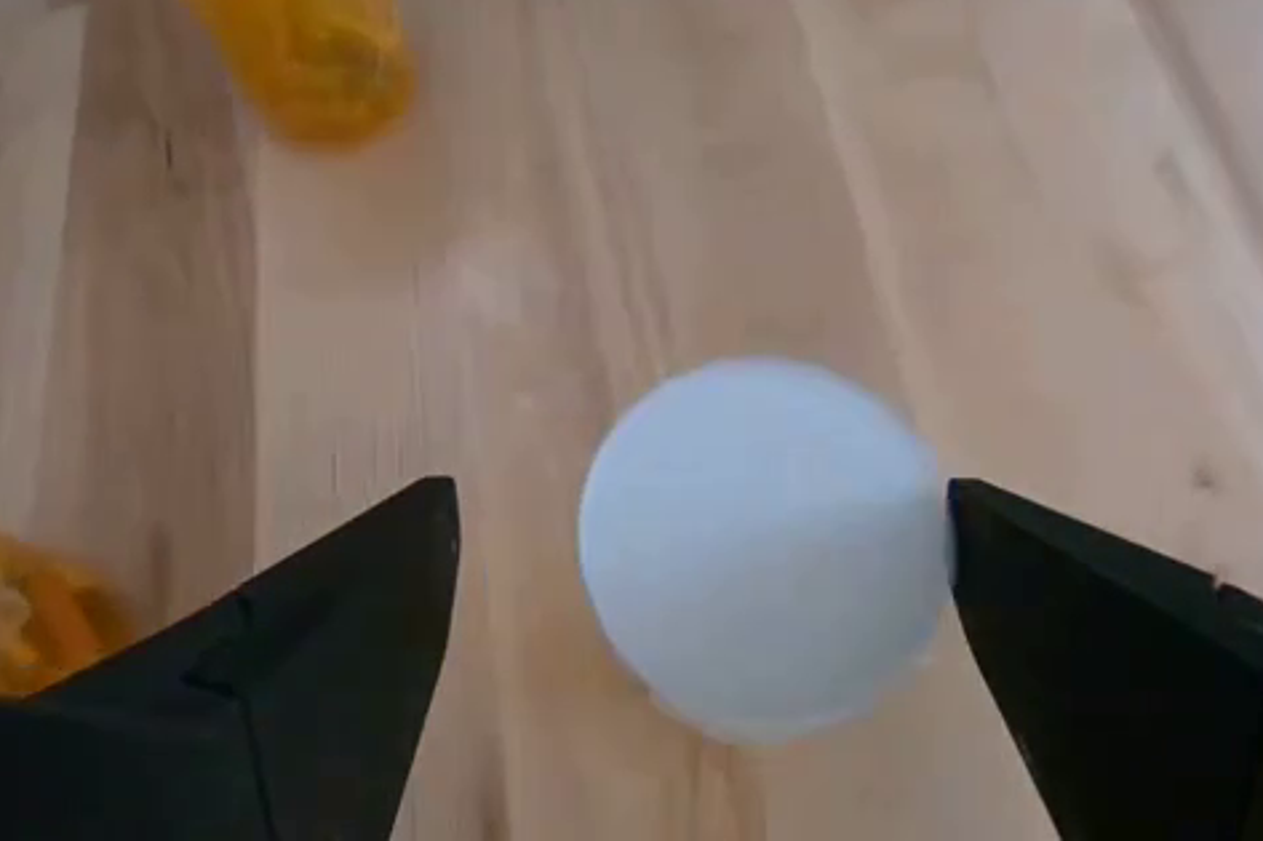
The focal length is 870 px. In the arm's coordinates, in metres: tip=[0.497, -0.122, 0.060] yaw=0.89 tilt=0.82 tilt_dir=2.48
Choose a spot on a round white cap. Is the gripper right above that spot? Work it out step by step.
Round white cap: at (762, 497)
Spot straight below the gripper: (716, 509)
Offset right in the image ≈ 0.005 m
Offset up in the image ≈ 0.000 m
Image right, in the arm's axes = (cos(yaw), sin(yaw)) = (cos(0.89), sin(0.89)) = (0.629, 0.777)
Image up, in the arm's axes = (-sin(yaw), cos(yaw)) = (-0.777, 0.629)
Move = offset right × image right + offset up × image up = 0.005 × (0.629, 0.777) + 0.000 × (-0.777, 0.629) = (0.003, 0.004) m
New position = tip + move = (0.497, -0.122) + (0.003, 0.004) = (0.500, -0.118) m
Length of the move = √(0.003² + 0.004²) = 0.005 m
Lined up (within 0.02 m)? 0.005 < 0.02, so yes
